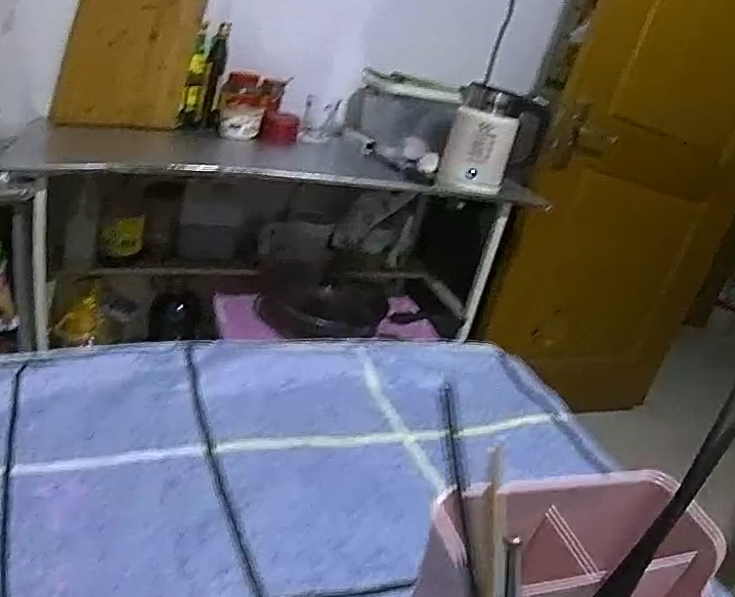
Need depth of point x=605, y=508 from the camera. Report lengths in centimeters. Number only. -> 30.0
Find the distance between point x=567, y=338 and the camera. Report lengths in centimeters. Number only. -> 182.7
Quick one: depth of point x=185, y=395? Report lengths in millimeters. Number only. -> 518
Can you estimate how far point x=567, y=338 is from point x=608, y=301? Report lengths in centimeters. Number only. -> 17.3
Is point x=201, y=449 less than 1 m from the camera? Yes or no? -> yes
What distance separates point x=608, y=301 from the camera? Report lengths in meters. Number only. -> 1.823
